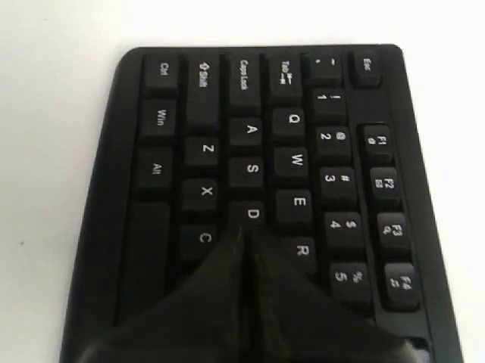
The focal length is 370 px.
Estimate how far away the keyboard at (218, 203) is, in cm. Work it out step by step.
Physical span ≈ 14.2 cm
Edge pixels: (86, 203), (430, 203)
Apparent span = 430 - 86 = 344 px
Distance from the camera = focal length · physical span / apparent span = 370 · 14.2 / 344 = 15.3 cm
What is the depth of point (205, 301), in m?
0.070
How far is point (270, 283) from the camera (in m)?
0.079
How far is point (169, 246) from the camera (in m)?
0.147
